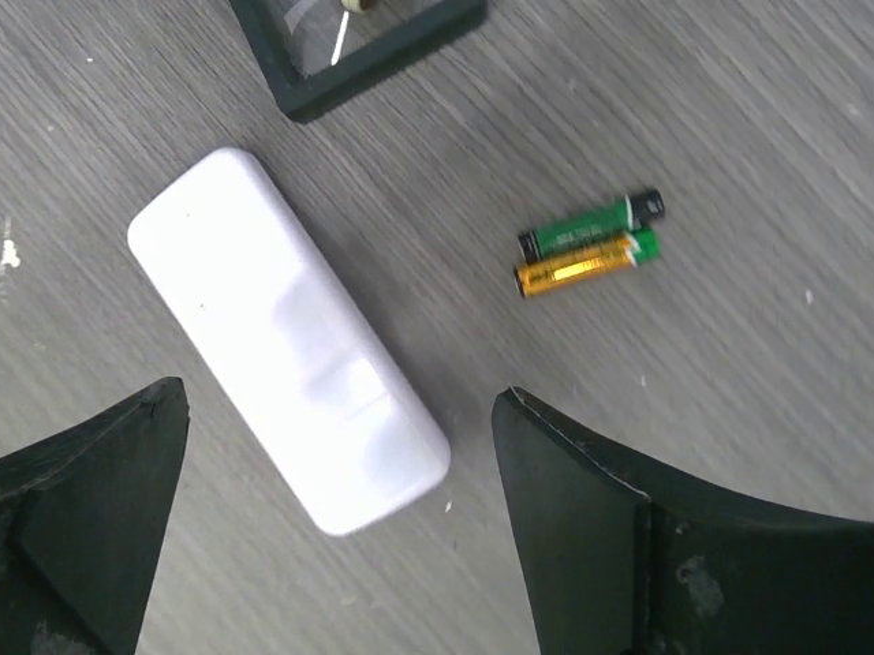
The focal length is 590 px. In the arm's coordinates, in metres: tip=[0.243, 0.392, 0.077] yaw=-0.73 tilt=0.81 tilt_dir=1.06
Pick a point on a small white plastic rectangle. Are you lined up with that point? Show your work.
Small white plastic rectangle: at (316, 388)
Going straight down, the gripper lands at: (372, 367)
Gap right in the picture ≈ -0.019 m
Gap up in the picture ≈ -0.007 m
Picture right, in the arm's axes = (cos(yaw), sin(yaw)) = (cos(-0.73), sin(-0.73)) = (0.745, -0.667)
Picture up, in the arm's axes = (-sin(yaw), cos(yaw)) = (0.667, 0.745)
Move = gap right × picture right + gap up × picture up = -0.019 × (0.745, -0.667) + (-0.007) × (0.667, 0.745) = (-0.019, 0.007) m
New position = tip + move = (0.243, 0.392) + (-0.019, 0.007) = (0.224, 0.399) m
Length of the move = √((-0.019)² + 0.007²) = 0.02025 m
Lined up (within 0.02 m)? 0.02025 ≥ 0.02, so no
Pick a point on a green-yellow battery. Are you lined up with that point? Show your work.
Green-yellow battery: at (634, 210)
Going straight down, the gripper lands at: (372, 367)
Gap right in the picture ≈ 0.079 m
Gap up in the picture ≈ 0.049 m
Picture right, in the arm's axes = (cos(yaw), sin(yaw)) = (cos(-0.73), sin(-0.73)) = (0.745, -0.667)
Picture up, in the arm's axes = (-sin(yaw), cos(yaw)) = (0.667, 0.745)
Move = gap right × picture right + gap up × picture up = 0.079 × (0.745, -0.667) + 0.049 × (0.667, 0.745) = (0.092, -0.016) m
New position = tip + move = (0.243, 0.392) + (0.092, -0.016) = (0.335, 0.376) m
Length of the move = √(0.092² + (-0.016)²) = 0.093 m
Lined up (within 0.02 m)? 0.093 ≥ 0.02, so no
